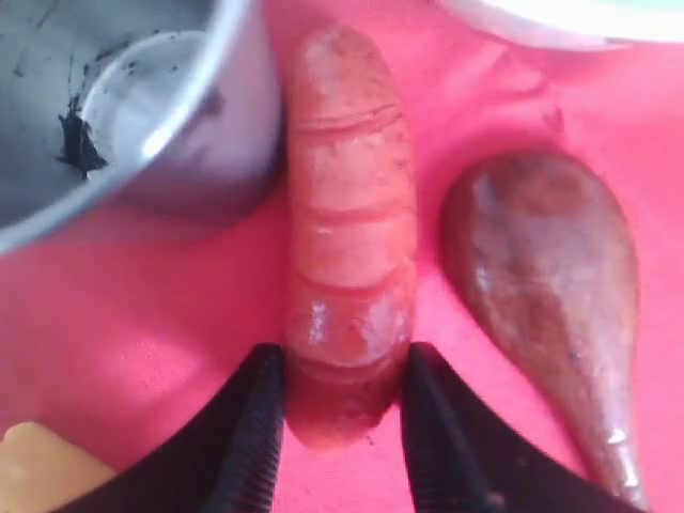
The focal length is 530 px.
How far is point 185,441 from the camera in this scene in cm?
7.7

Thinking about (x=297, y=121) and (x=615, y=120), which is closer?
(x=297, y=121)

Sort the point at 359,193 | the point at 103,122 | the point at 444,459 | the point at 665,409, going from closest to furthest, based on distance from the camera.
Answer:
the point at 444,459
the point at 359,193
the point at 665,409
the point at 103,122

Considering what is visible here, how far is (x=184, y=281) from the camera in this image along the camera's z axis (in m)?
0.131

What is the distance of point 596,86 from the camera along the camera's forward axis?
12.6 centimetres

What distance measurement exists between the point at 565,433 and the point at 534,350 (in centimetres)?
2.3

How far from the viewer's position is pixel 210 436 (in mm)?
79

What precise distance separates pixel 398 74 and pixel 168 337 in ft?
0.281

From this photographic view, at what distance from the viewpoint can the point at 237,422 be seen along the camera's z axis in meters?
0.082

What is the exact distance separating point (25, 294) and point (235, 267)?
53 mm

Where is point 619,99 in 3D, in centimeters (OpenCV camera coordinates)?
(6.6, -3.2, 12.5)

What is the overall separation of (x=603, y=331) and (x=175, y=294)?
0.097 metres

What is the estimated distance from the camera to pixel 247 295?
0.129 m

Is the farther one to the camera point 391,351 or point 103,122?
point 103,122

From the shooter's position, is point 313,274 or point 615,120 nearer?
point 313,274

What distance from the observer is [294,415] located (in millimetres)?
100

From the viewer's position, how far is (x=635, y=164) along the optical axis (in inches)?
4.89

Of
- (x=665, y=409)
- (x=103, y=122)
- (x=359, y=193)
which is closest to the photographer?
(x=359, y=193)

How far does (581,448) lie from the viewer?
11.9cm

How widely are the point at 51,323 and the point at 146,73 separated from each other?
0.224ft

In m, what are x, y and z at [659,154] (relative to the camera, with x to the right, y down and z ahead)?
(0.074, -0.019, 0.124)

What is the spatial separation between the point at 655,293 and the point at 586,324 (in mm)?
24

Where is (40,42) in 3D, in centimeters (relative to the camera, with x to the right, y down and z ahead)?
(-6.9, -4.5, 12.2)
